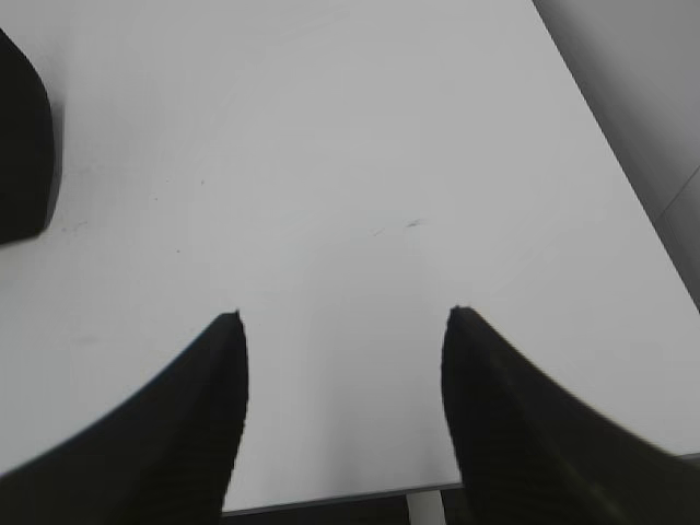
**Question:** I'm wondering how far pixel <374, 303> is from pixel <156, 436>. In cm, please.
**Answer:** 29.4 cm or so.

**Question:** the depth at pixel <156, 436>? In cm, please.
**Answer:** I'd estimate 7.3 cm.

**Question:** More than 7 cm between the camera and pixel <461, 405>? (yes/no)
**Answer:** Yes

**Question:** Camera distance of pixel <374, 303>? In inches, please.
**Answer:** About 14.3 in from the camera.

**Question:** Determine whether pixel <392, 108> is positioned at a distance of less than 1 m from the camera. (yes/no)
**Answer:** Yes

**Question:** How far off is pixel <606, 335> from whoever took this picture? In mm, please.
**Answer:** Around 349 mm.

